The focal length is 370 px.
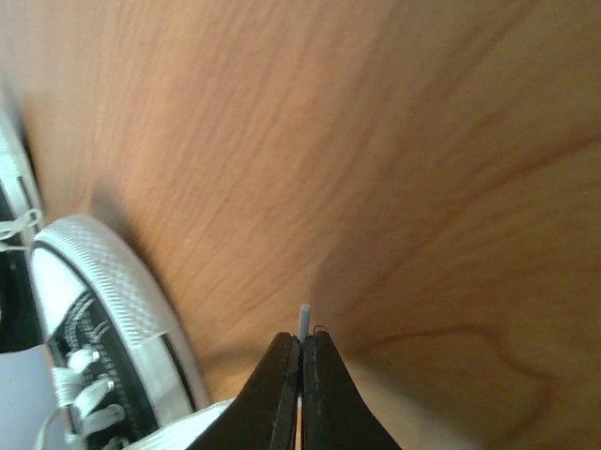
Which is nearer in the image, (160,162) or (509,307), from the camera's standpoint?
(509,307)

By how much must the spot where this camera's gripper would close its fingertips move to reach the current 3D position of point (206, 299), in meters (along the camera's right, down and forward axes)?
(-0.039, -0.003, 0.053)

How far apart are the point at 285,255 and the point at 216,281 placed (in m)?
0.044

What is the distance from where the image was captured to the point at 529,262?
2.44 inches

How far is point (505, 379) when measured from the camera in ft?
0.225

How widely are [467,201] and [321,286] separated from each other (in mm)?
46

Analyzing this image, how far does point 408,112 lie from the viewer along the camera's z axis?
0.235ft

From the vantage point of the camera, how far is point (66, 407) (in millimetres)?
172

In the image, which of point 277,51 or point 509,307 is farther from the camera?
point 277,51

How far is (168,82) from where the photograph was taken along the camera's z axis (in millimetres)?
135

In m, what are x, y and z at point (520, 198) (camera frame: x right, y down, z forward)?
(0.037, -0.004, 0.061)

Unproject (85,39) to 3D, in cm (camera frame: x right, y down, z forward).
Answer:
(-11.0, -9.5, 18.6)

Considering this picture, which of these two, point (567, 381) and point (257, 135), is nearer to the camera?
point (567, 381)

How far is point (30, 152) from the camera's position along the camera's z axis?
1.134ft

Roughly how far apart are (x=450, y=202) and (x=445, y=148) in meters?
0.010

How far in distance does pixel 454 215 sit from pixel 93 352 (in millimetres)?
171

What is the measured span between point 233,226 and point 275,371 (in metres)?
0.062

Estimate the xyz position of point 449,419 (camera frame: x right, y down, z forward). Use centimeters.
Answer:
(3.2, 4.2, 7.9)

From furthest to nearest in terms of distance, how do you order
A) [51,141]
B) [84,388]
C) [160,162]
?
[51,141]
[84,388]
[160,162]

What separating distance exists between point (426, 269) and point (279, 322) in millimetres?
56

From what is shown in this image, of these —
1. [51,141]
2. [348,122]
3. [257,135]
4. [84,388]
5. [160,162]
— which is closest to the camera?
[348,122]

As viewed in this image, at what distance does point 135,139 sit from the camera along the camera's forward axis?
167 millimetres

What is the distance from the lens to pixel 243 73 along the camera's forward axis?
10.4 cm

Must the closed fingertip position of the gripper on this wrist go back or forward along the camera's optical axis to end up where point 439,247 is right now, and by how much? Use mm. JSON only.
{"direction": "back", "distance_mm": 22}

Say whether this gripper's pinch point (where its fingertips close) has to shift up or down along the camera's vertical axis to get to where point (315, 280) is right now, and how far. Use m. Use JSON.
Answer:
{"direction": "up", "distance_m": 0.018}

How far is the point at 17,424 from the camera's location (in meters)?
0.629

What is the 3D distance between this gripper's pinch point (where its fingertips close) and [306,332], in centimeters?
0.6
